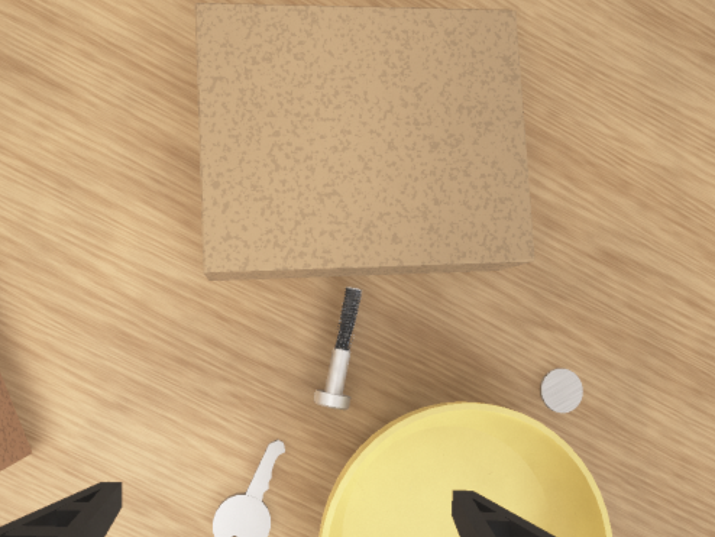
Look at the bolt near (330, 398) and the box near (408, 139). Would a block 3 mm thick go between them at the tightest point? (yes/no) yes
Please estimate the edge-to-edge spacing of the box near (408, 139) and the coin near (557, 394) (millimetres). 51
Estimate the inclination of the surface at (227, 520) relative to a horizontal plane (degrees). 0
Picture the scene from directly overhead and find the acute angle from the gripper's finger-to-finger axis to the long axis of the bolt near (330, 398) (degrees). 80
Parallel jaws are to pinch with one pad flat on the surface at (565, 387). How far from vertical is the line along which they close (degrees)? 0
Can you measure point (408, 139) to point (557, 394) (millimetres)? 133
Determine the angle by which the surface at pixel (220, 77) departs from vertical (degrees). 90
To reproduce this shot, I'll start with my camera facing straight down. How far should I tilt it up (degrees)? 13
